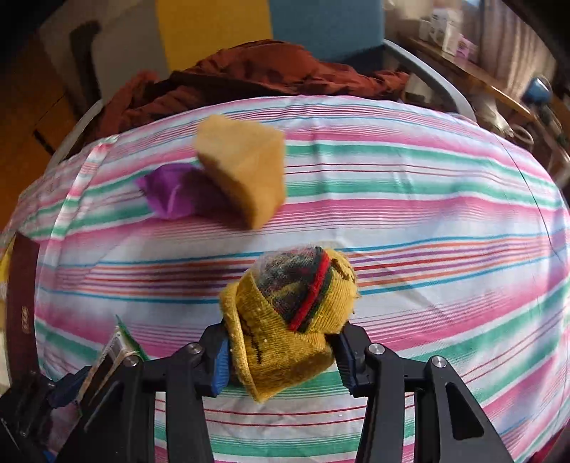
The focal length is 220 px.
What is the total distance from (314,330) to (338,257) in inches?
1.22

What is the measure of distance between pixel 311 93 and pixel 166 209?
0.253m

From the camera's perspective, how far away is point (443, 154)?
17.3cm

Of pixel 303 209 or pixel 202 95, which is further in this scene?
pixel 202 95

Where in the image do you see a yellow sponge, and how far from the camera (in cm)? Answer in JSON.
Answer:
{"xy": [246, 175], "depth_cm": 10.6}

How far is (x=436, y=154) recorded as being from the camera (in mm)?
172

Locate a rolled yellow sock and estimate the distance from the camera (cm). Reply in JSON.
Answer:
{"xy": [292, 313], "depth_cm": 8.2}

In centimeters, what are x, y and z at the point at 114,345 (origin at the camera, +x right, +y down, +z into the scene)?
(-10.8, 6.1, 9.9)

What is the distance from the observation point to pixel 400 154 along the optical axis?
17.3 cm

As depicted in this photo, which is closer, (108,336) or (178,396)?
(178,396)

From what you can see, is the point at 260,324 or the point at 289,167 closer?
the point at 260,324

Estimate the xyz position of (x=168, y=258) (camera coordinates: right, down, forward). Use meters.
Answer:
(-0.085, 0.006, 0.147)

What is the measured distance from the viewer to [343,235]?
5.69 inches

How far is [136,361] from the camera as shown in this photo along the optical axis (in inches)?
2.49

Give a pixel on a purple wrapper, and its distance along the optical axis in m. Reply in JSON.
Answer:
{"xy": [171, 196], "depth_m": 0.123}

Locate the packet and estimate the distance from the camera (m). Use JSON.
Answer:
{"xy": [118, 347], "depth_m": 0.099}

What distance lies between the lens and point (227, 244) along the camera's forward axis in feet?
0.486

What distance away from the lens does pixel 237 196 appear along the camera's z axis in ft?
0.423

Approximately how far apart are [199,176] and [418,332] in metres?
0.177

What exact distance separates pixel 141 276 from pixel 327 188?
0.158 m

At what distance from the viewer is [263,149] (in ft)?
0.348
